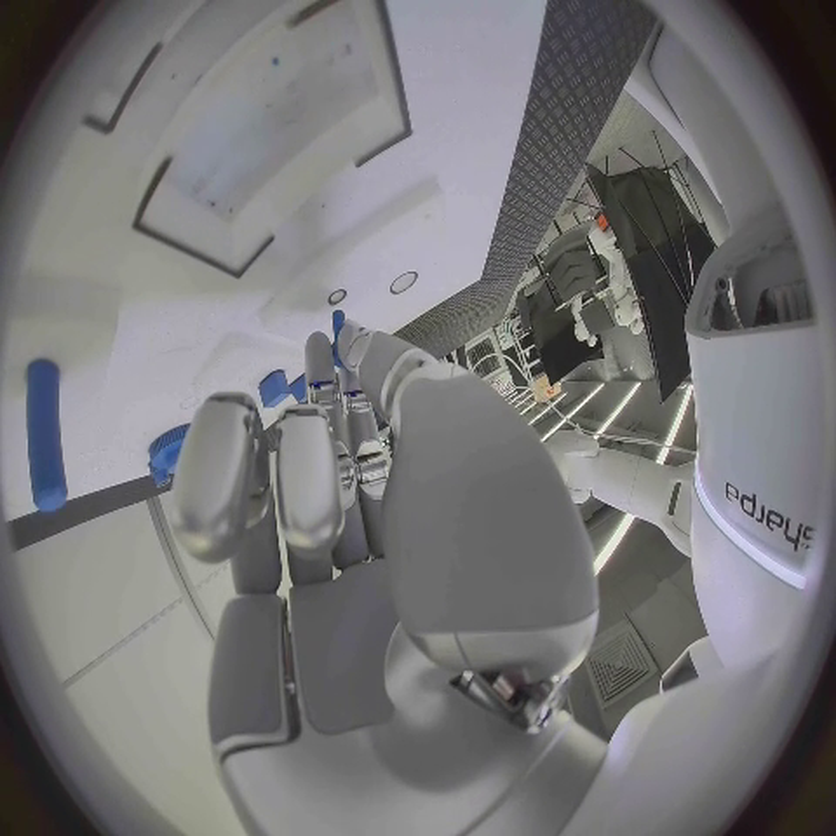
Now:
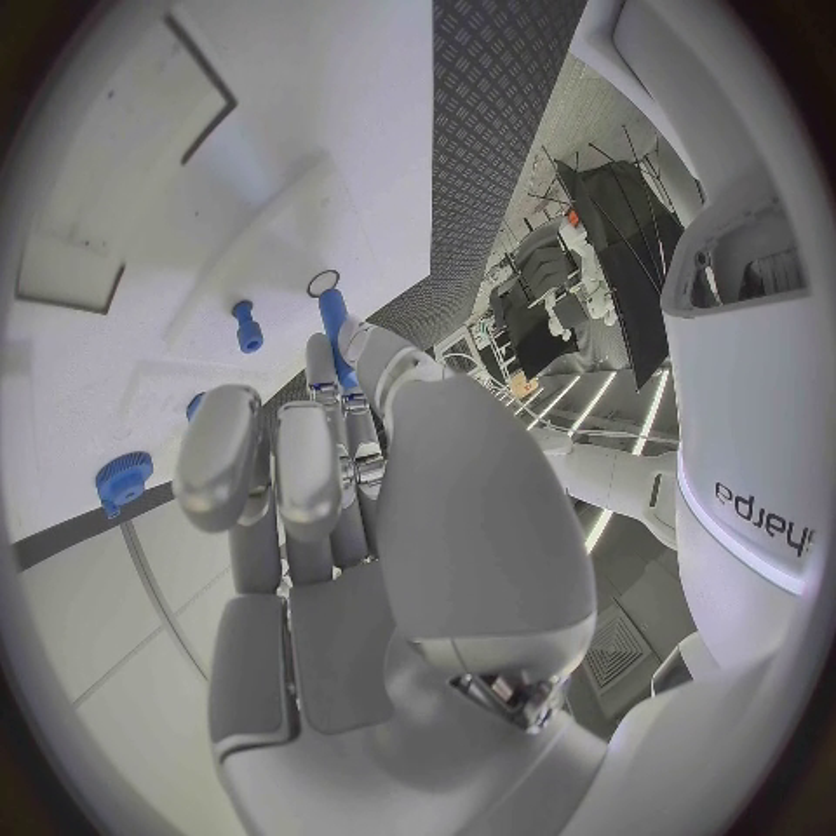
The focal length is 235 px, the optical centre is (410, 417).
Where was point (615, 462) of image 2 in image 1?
[638, 468]
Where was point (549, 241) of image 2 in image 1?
[578, 244]
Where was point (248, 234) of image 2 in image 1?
[366, 233]
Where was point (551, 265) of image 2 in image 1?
[579, 269]
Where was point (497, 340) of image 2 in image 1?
[521, 342]
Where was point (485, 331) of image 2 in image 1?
[509, 332]
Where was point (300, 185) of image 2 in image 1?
[413, 199]
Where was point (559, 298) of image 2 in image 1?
[586, 303]
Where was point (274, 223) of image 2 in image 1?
[386, 228]
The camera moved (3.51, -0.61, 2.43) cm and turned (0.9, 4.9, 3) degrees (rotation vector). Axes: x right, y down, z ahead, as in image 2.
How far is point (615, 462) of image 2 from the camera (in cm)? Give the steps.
In image 1: (638, 468)
Lens distortion: too large to triangulate
Depth by eye ≈ 29.6 cm
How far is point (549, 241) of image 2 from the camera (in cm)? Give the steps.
In image 1: (578, 244)
Lens distortion: too large to triangulate
Depth by eye ≈ 136.4 cm
